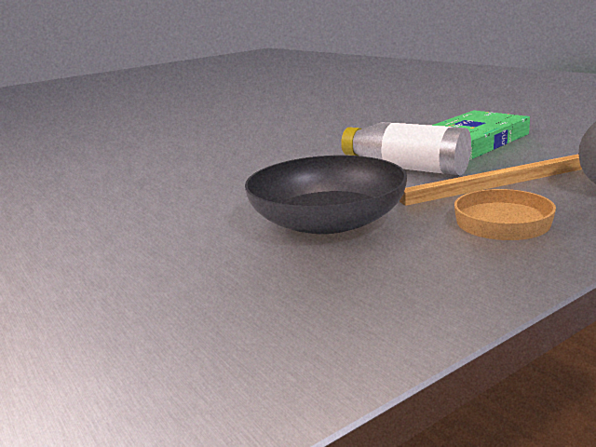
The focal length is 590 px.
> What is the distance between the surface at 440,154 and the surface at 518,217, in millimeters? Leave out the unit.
121
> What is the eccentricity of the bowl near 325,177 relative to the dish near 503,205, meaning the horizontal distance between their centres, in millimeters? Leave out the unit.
140
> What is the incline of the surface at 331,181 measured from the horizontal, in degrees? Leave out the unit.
44
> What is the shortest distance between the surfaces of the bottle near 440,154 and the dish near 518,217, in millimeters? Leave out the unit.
69
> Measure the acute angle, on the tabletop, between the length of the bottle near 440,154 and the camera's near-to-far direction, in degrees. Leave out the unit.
54
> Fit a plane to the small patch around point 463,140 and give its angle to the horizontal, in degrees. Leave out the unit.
89
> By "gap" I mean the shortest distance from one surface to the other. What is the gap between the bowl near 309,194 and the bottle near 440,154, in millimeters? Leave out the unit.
64
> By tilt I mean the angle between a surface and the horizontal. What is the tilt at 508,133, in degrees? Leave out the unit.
90
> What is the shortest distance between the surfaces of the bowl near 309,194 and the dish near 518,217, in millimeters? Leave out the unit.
40
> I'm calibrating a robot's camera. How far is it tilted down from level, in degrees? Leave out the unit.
22
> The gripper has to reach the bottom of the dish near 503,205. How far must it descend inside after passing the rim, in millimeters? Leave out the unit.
11
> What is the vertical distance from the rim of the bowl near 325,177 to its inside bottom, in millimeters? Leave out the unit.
28
